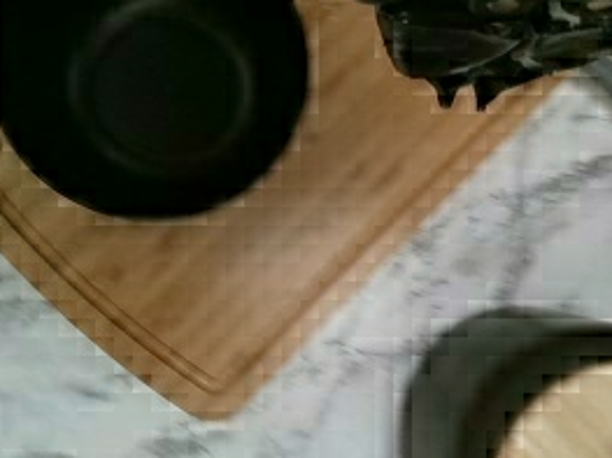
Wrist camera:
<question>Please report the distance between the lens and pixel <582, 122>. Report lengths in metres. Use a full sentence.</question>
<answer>Measured from the camera, pixel <582, 122> is 0.478 metres away.</answer>
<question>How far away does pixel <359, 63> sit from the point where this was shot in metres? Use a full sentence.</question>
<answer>As far as I can tell, pixel <359, 63> is 0.457 metres from the camera.</answer>
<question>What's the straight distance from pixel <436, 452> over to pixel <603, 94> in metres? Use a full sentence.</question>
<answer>distance from pixel <436, 452> to pixel <603, 94> is roughly 0.271 metres</answer>
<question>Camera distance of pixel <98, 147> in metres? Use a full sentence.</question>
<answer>Looking through the camera, pixel <98, 147> is about 0.434 metres away.</answer>
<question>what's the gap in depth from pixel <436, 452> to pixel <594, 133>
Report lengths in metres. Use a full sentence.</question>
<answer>In this image, pixel <594, 133> is behind pixel <436, 452> by roughly 0.111 metres.</answer>
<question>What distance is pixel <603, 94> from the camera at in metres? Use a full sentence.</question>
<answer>Pixel <603, 94> lies at roughly 0.479 metres from the camera.</answer>
